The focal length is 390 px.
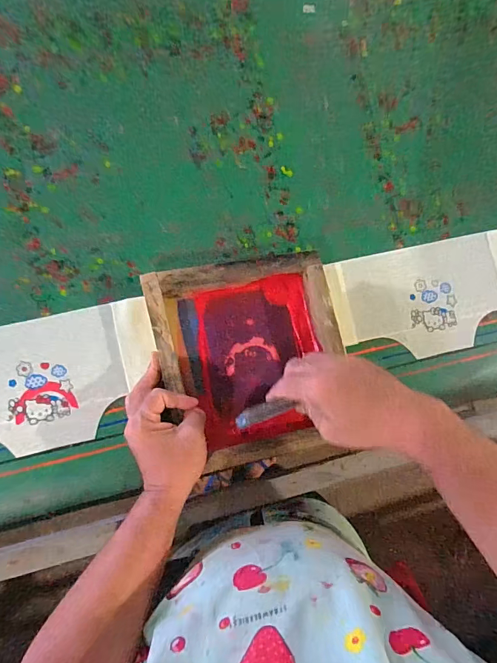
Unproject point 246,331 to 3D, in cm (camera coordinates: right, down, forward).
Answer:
(-0.3, 0.7, 55.3)

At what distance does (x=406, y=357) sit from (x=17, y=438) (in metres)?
0.532

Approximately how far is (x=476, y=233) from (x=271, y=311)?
0.349 metres

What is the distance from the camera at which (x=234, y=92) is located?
0.631 metres

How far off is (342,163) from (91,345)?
44.5 cm

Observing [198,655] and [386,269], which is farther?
[386,269]

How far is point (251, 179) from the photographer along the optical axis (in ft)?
1.979

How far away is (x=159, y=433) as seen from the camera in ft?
1.392

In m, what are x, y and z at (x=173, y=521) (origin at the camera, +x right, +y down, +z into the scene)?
(-0.083, 0.213, 0.407)

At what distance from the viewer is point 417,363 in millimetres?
572

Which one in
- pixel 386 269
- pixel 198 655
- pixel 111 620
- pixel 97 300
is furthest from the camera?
pixel 386 269

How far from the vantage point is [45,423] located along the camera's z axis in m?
0.485

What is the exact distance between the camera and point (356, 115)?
0.650m

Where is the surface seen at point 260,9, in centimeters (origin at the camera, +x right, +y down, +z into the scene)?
(1.9, -46.1, 67.4)

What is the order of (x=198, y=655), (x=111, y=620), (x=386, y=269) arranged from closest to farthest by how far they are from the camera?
(x=198, y=655) < (x=111, y=620) < (x=386, y=269)

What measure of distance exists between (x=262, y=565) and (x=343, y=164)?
557 mm

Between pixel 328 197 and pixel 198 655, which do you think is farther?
pixel 328 197

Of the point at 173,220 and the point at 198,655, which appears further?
the point at 173,220

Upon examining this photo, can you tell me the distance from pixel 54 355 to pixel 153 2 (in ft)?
1.702

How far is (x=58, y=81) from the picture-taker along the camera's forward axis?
60.0cm

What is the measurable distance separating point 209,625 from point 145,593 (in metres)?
0.092

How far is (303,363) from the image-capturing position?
421 millimetres

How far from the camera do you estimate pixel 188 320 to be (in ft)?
1.785
